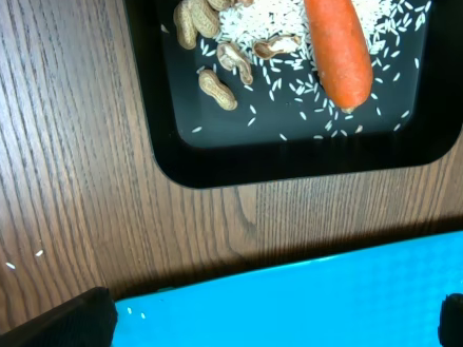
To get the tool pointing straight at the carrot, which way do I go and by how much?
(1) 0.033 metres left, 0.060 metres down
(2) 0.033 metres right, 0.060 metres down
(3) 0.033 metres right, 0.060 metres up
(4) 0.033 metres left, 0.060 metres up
(3)
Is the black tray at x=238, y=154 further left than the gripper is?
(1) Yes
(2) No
(1)
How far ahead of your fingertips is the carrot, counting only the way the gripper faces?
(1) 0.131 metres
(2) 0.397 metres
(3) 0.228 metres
(1)
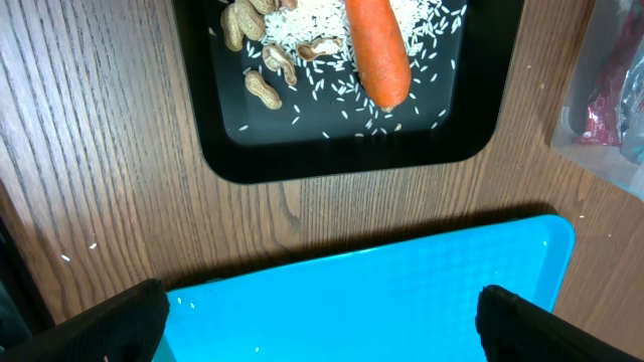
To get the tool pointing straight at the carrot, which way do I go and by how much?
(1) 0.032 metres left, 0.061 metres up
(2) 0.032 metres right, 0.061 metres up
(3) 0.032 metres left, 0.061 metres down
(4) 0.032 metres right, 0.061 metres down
(2)
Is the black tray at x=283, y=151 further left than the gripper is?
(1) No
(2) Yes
(2)
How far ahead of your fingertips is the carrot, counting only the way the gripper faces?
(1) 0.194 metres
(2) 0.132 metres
(2)
